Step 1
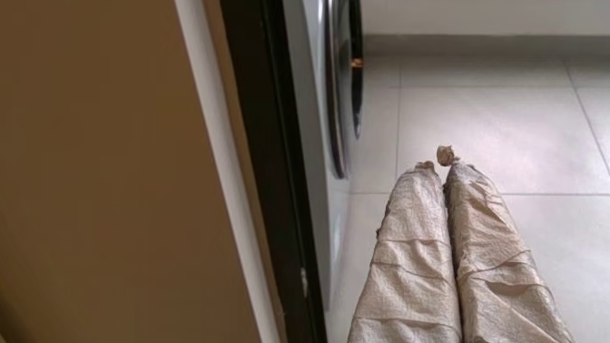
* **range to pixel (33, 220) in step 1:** 638 millimetres
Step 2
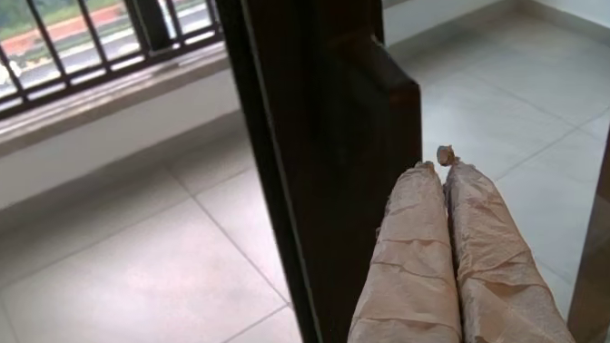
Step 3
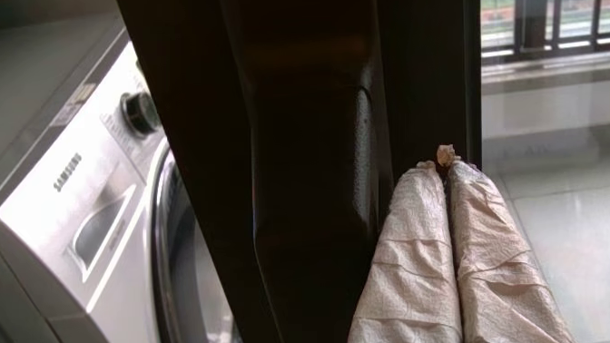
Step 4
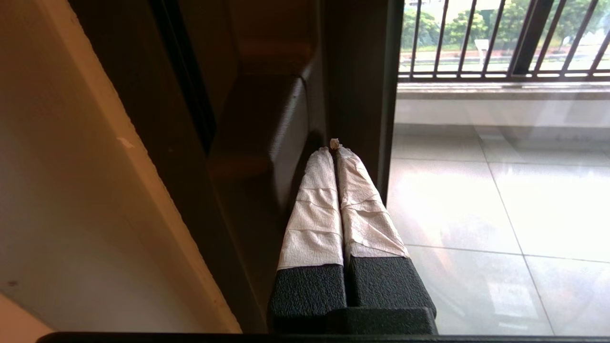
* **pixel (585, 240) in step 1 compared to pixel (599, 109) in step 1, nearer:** pixel (585, 240) in step 1
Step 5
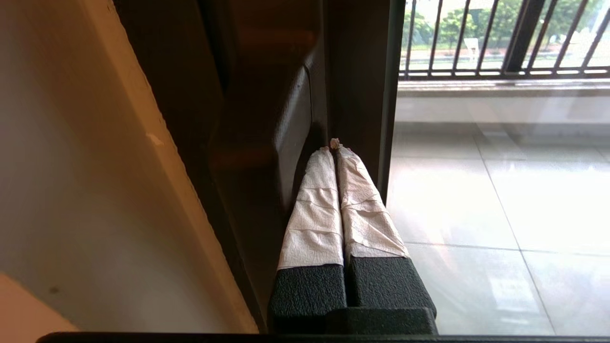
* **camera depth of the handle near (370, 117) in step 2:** 332 millimetres
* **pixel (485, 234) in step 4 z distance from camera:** 1306 millimetres
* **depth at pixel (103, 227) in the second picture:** 1871 millimetres
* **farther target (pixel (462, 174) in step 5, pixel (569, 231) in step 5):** pixel (462, 174) in step 5
